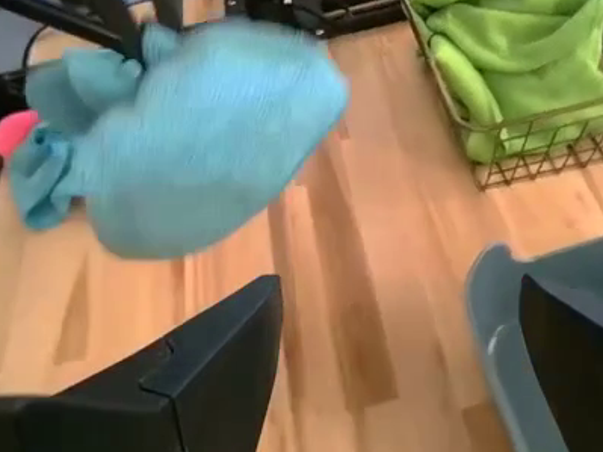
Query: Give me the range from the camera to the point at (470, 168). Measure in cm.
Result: 48.0 centimetres from the camera.
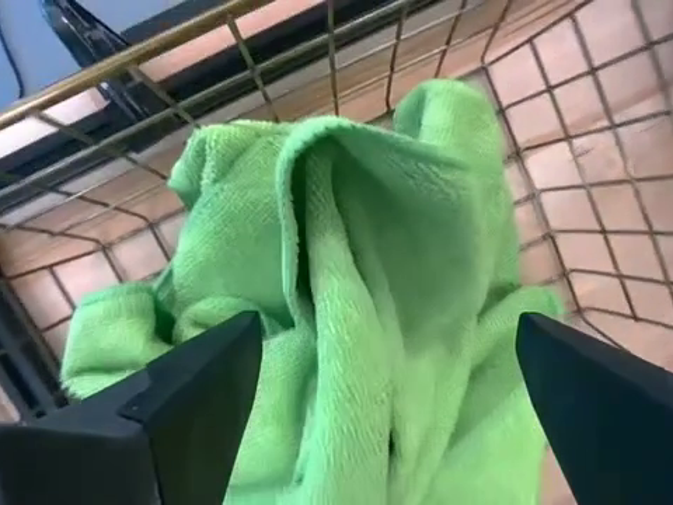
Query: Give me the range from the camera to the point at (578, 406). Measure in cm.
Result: 8.2 centimetres from the camera.
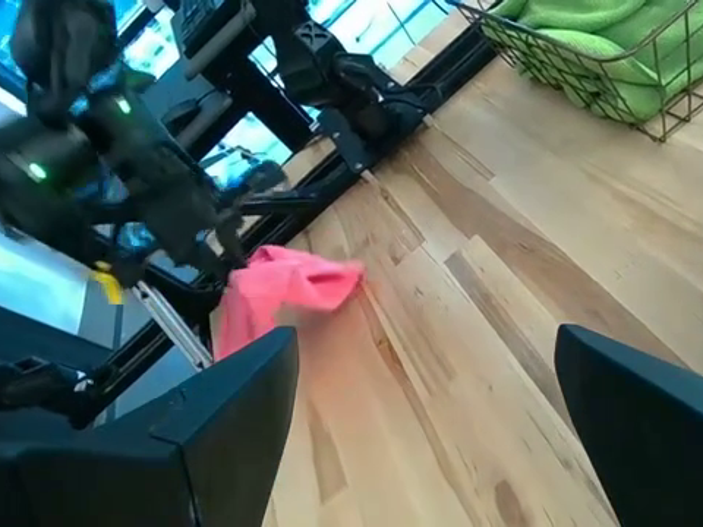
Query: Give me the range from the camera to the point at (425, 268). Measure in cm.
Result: 48.7 centimetres from the camera.
